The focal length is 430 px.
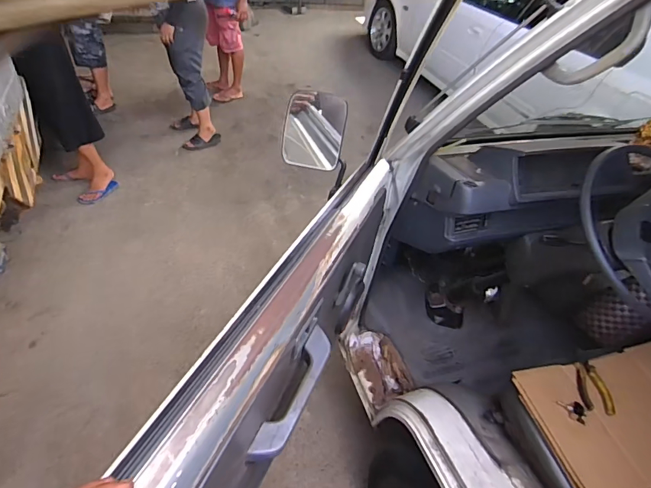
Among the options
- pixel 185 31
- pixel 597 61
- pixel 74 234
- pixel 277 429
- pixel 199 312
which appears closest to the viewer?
pixel 277 429

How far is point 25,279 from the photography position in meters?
1.985

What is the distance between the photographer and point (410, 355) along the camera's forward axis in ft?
4.942

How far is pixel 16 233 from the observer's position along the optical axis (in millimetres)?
2189

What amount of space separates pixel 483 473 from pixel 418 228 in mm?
590

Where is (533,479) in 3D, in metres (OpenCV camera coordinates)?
(0.439, 0.502, 0.950)

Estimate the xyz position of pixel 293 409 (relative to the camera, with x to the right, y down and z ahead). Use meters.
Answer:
(-0.052, 0.266, 0.687)

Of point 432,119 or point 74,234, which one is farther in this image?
point 74,234

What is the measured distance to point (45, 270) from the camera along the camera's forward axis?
205.2 centimetres

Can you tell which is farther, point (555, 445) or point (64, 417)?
point (64, 417)

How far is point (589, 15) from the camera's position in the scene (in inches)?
29.12

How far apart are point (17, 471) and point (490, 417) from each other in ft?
4.918

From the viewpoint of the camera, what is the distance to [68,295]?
6.401 feet

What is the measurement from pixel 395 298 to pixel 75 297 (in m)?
1.471

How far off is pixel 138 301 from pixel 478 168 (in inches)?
61.19

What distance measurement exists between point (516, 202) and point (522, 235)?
15.4 cm

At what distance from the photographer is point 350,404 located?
5.751 feet

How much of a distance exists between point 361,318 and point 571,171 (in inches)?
30.57

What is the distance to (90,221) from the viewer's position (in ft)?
7.646

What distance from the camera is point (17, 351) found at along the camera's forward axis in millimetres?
1682

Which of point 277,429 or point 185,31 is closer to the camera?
point 277,429

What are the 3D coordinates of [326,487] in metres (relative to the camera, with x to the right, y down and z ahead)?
(-0.001, 0.876, 1.552)

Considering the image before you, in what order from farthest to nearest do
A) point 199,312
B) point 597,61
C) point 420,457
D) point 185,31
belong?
point 185,31 > point 199,312 > point 420,457 > point 597,61
